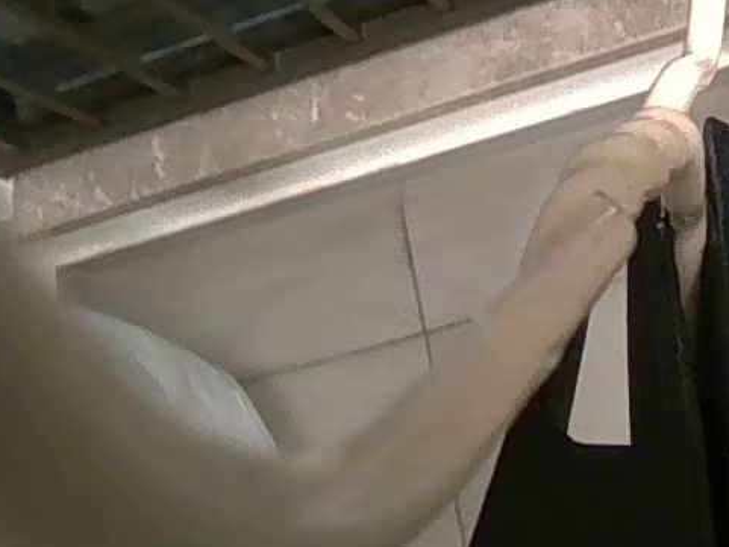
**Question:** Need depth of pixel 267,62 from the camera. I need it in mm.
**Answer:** 1326 mm

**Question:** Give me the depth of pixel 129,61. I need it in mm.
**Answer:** 1313 mm

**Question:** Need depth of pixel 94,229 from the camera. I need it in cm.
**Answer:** 152.8 cm

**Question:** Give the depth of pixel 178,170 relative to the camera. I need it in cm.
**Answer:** 137.0 cm

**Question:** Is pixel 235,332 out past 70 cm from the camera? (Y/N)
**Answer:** Y

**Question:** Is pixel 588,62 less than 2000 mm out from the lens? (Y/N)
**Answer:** Y

